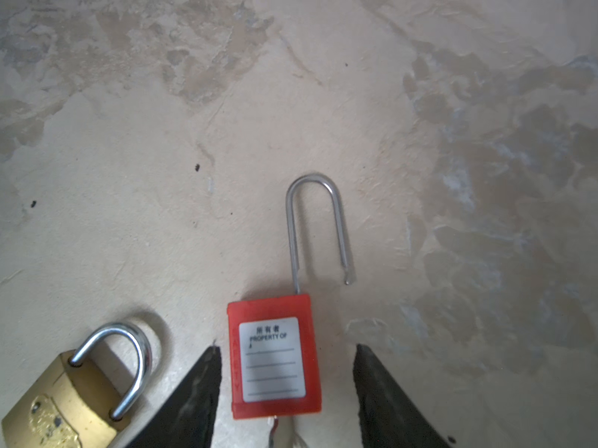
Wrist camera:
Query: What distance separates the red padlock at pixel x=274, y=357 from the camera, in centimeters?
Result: I'd estimate 11.1 cm.
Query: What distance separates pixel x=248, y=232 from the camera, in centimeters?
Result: I'd estimate 14.2 cm.
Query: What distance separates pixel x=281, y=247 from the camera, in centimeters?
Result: I'd estimate 13.9 cm.
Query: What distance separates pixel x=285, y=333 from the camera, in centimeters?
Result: I'd estimate 11.2 cm.
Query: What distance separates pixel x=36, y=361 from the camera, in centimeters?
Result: I'd estimate 13.4 cm.
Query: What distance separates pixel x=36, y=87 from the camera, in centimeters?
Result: I'd estimate 16.5 cm.
